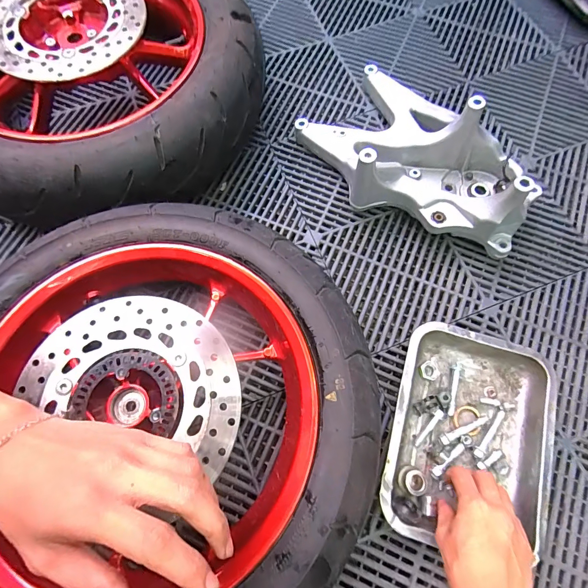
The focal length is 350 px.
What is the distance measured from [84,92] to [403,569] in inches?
34.43

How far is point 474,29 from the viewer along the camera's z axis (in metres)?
0.702

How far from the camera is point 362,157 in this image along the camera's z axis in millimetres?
453

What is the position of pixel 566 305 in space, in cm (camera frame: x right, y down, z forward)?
(40.6, 1.7, 52.0)

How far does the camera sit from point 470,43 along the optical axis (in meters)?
0.690

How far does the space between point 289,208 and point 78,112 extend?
43.6 centimetres

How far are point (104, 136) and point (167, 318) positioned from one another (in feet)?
0.863

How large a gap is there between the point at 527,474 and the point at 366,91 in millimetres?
645

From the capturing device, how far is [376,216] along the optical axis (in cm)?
56.2

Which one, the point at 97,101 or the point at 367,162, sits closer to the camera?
the point at 367,162

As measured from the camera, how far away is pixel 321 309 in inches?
15.58

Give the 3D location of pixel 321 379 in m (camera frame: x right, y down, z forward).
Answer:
(0.030, 0.093, 0.378)

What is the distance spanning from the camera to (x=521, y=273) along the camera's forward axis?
53.4cm

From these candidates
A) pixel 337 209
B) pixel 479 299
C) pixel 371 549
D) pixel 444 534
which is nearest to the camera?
pixel 444 534

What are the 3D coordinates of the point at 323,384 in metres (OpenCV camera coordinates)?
(0.032, 0.098, 0.376)

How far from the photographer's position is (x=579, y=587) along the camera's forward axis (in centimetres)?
41.1

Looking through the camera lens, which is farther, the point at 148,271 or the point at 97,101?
the point at 97,101

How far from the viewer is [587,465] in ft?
1.488

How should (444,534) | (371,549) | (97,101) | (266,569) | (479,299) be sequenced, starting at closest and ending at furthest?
(266,569)
(444,534)
(371,549)
(479,299)
(97,101)

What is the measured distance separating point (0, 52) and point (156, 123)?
9.33 inches

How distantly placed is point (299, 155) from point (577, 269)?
477 millimetres

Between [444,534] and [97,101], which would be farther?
[97,101]

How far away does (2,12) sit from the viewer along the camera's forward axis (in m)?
0.501
